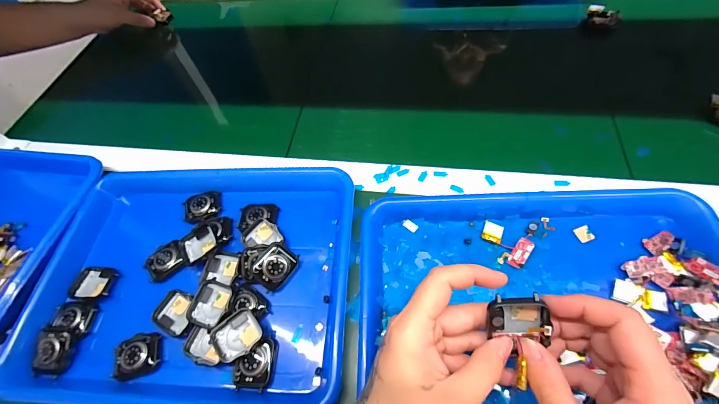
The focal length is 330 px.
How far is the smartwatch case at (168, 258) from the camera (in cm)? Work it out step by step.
Opposite edges: (145, 269), (183, 245)
Physical size ≈ 4.9 cm
Size in the image = sqrt((183 - 145)^2 + (269 - 245)^2) = 45 px
Distance from the camera = focal length * physical size / size in the image = 330 * 4.9 / 45 = 35.9 cm
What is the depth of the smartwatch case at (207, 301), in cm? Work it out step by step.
Opposite edges: (221, 283), (199, 326)
Physical size ≈ 4.8 cm
Size in the image = sqrt((221 - 199)^2 + (326 - 283)^2) = 48 px
Distance from the camera = focal length * physical size / size in the image = 330 * 4.8 / 48 = 33.0 cm
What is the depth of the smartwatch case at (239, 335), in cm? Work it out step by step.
Opposite edges: (214, 348), (259, 322)
Physical size ≈ 4.9 cm
Size in the image = sqrt((259 - 214)^2 + (348 - 322)^2) = 52 px
Distance from the camera = focal length * physical size / size in the image = 330 * 4.9 / 52 = 31.1 cm
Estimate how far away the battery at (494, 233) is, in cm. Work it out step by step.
Opposite edges: (482, 229), (502, 236)
Physical size ≈ 2.2 cm
Size in the image = sqrt((502 - 482)^2 + (236 - 229)^2) = 21 px
Distance from the camera = focal length * physical size / size in the image = 330 * 2.2 / 21 = 34.6 cm
